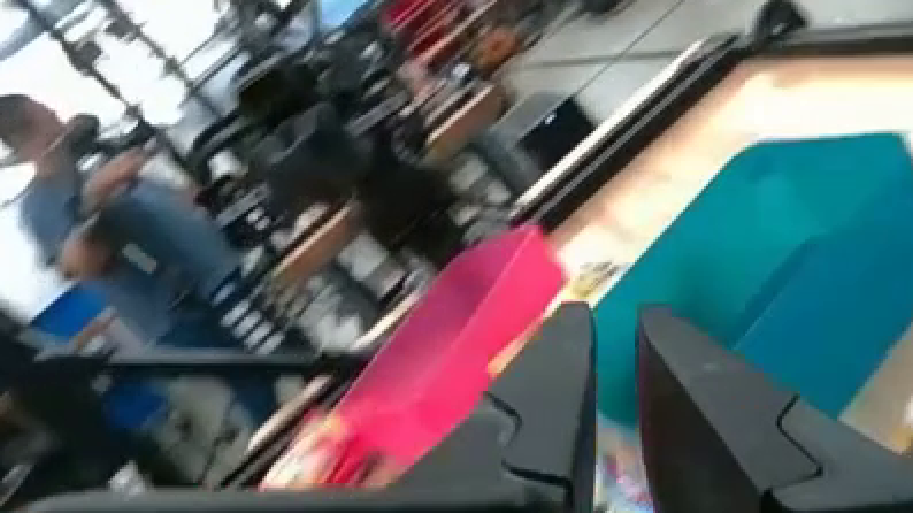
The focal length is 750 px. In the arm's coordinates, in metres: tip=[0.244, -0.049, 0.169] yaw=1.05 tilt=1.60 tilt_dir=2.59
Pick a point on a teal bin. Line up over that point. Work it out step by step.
Teal bin: at (854, 238)
Where the gripper would land: below the picture
Error right in the picture ≈ 0.052 m
Error up in the picture ≈ 0.204 m
Picture right, in the arm's axes = (cos(yaw), sin(yaw)) = (cos(1.05), sin(1.05)) = (0.498, 0.867)
Picture up, in the arm's axes = (-sin(yaw), cos(yaw)) = (-0.867, 0.498)
Move = error right * picture right + error up * picture up = 0.052 * (0.498, 0.867) + 0.204 * (-0.867, 0.498) = (-0.151, 0.147) m
Goal = tip + move = (0.244, -0.049) + (-0.151, 0.147) = (0.093, 0.098) m
Length of the move = sqrt((-0.151)^2 + 0.147^2) = 0.211 m
Already lined up (within 0.02 m)? 0.211 >= 0.02, so no
